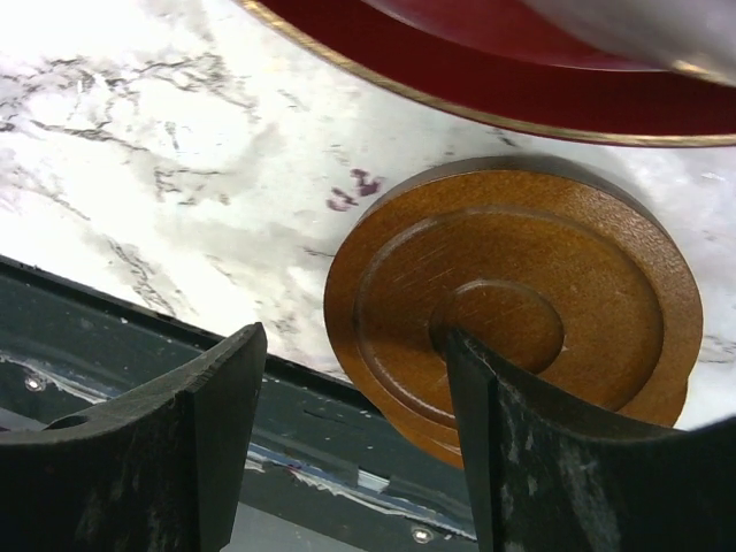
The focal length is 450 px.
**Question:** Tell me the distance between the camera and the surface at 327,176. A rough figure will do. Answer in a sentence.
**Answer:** Its depth is about 15 cm.

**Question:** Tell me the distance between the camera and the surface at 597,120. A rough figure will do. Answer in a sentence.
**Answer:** Its depth is about 10 cm.

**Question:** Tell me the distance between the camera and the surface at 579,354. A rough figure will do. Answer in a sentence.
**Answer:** Its depth is about 14 cm.

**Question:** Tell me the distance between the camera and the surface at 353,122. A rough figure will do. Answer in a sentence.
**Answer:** Its depth is about 13 cm.

